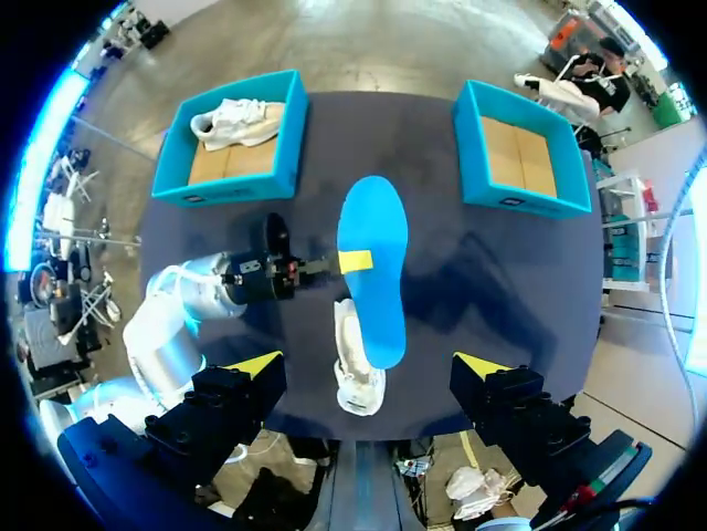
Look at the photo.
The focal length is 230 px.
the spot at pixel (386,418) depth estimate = 529 millimeters
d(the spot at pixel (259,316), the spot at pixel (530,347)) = 754 millimeters
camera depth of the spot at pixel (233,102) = 389 millimeters
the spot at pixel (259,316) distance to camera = 516 millimeters
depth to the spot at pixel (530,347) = 538 millimeters
